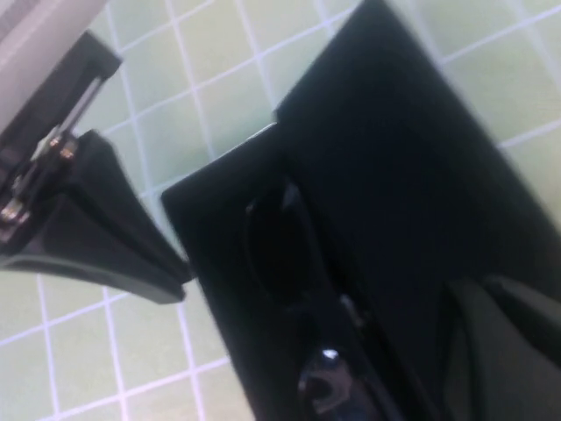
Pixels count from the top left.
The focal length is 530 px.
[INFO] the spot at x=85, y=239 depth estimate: 191 mm.
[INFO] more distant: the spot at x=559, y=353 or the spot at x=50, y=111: The spot at x=50, y=111.
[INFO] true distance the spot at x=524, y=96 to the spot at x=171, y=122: 175 mm.
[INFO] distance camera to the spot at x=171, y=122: 289 mm.
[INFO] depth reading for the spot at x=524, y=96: 236 mm.
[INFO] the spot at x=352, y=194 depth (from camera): 218 mm.
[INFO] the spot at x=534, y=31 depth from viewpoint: 242 mm.
